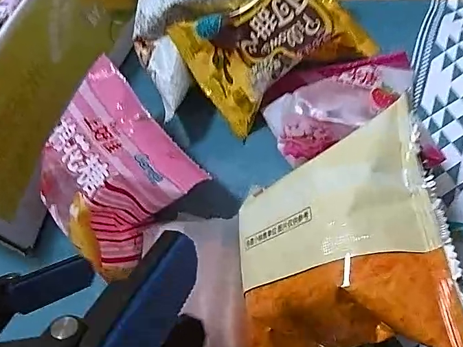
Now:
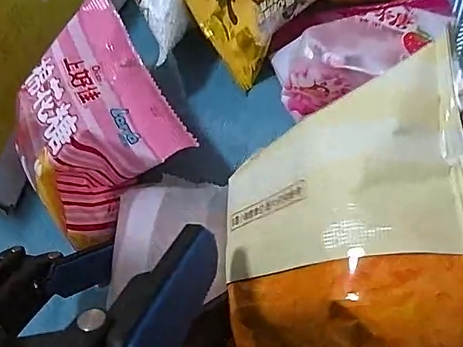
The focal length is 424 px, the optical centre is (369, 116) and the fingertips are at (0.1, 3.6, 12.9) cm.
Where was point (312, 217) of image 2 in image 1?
[315, 233]
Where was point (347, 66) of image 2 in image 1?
[329, 119]
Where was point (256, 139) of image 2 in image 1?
[255, 178]
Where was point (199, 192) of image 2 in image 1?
[211, 224]
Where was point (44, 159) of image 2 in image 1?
[80, 201]
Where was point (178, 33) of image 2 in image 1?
[182, 92]
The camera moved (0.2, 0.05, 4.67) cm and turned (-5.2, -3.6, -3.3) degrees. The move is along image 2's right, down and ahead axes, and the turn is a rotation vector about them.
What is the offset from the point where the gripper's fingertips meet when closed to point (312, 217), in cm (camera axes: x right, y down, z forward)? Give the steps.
In image 1: (315, 233)
Lens distortion: small
With the camera's turn undone = (315, 233) rotated by (5.2, 3.6, 3.3) degrees = (337, 189)
Disparity in y = 189 - 217 = -28 px
Pixels from centre = 189 - 116 = 73 px
Depth = (focal length · move down - pixels from centre · move ahead) / disparity = (424 · 0.05 - 73 · 4.67) / (-28) = (21.2 - 340.91) / (-28) = -319.71 / (-28) = 11.4 cm
Right of the camera = (x - centre x) · depth / focal length = (312 - 369) · 11.4 / 424 = -1.5 cm
Down from the camera = (y - centre y) · depth / focal length = (217 - 116) · 11.4 / 424 = 2.7 cm
Offset = (right, down, depth) - fingertips = (-1.5, 2.7, 11.4) - (0.1, 3.6, 12.9) = (-1.6, -0.9, -1.5) cm
Between the fingers? maybe
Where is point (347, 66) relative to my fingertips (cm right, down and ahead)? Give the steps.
In image 1: (329, 119)
Lens distortion: small
With the camera's turn undone = (329, 119) rotated by (5.2, 3.6, 3.3) degrees = (357, 79)
Disparity in y = 79 - 66 = 13 px
Pixels from centre = 79 - 116 = -37 px
Depth = (focal length · move down - pixels from centre · move ahead) / disparity = (424 · 0.05 - (-37) · 4.67) / 13 = (21.2 - (-172.79)) / 13 = 193.99 / 13 = 14.9 cm
Right of the camera = (x - centre x) · depth / focal length = (347 - 369) · 14.9 / 424 = -0.8 cm
Down from the camera = (y - centre y) · depth / focal length = (66 - 116) · 14.9 / 424 = -1.8 cm
Offset = (right, down, depth) - fingertips = (-0.8, -1.8, 14.9) - (0.1, 3.6, 12.9) = (-0.9, -5.4, 2.0) cm
Between the fingers? no
